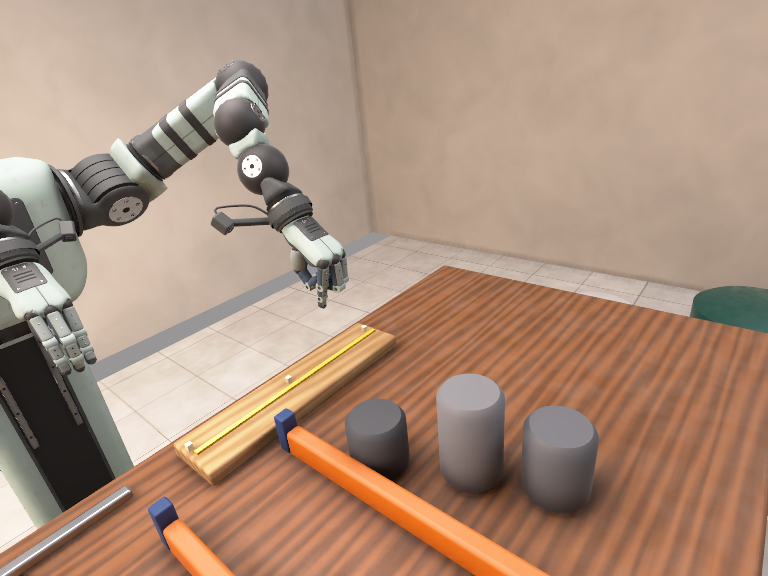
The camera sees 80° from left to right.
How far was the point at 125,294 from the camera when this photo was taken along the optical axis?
2.436 m

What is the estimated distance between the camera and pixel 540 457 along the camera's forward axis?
499 mm

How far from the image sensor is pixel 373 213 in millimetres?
3807

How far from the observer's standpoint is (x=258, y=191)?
0.628 m

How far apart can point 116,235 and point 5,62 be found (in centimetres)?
82.6

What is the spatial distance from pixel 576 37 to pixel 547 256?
4.096 feet

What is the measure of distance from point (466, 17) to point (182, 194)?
194.9 cm

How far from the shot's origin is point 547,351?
0.814m

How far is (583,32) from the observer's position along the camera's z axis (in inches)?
92.70

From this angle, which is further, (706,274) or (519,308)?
(706,274)

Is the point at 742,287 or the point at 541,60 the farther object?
the point at 541,60

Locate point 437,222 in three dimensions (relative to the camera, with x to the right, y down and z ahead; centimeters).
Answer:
(40.1, -49.1, 342.2)

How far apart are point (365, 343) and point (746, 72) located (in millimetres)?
2277

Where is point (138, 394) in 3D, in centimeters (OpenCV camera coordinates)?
(-113.1, 49.0, 210.2)

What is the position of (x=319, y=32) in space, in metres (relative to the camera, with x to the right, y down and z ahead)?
(-0.430, -1.704, 3.043)

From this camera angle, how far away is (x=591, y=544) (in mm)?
490

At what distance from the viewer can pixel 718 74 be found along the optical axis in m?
2.084

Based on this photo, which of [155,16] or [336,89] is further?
[336,89]

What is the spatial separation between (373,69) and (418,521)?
3.303m

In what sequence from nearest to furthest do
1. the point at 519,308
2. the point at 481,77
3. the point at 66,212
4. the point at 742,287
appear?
1. the point at 66,212
2. the point at 519,308
3. the point at 742,287
4. the point at 481,77

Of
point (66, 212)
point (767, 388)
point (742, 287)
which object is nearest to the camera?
point (767, 388)

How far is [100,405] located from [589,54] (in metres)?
2.631

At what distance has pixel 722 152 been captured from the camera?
2.184 m
